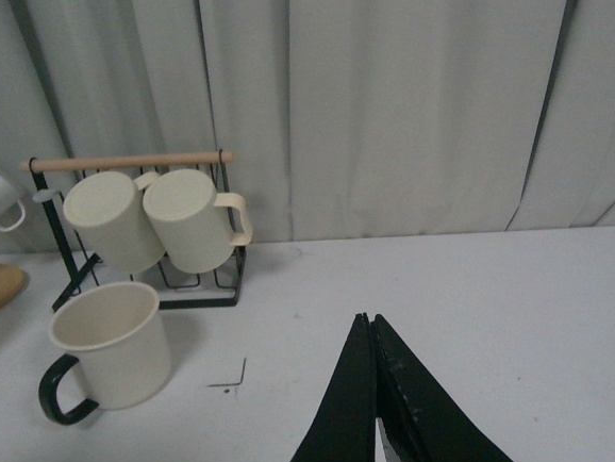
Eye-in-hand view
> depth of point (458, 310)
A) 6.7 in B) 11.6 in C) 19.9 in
C
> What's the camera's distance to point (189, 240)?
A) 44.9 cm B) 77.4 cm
A
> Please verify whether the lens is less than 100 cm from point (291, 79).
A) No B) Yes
B
